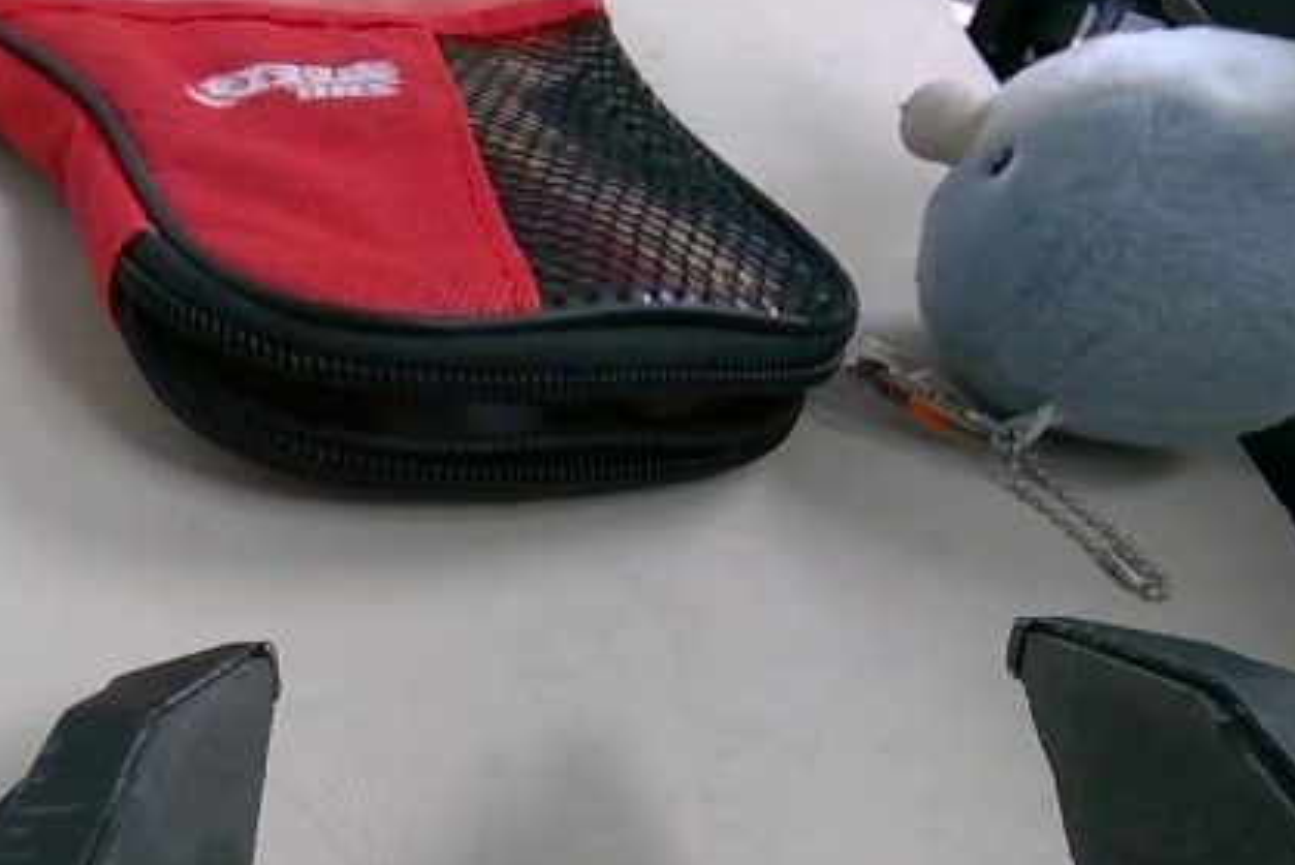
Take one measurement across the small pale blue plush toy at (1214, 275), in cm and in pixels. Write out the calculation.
Real size ≈ 6.5 cm
Edges: (1188, 28), (1231, 434)
Apparent size = sqrt((1231 - 1188)^2 + (434 - 28)^2) = 408 px
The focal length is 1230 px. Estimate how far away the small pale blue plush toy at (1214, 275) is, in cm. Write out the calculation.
Distance from the camera = focal length * real size / apparent size = 1230 * 6.5 / 408 = 19.6 cm
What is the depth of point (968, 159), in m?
0.20
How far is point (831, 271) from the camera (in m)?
0.20
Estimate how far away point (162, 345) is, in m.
0.15
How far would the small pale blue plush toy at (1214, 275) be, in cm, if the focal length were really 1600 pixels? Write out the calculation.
Distance from the camera = focal length * real size / apparent size = 1600 * 6.5 / 408 = 25.5 cm
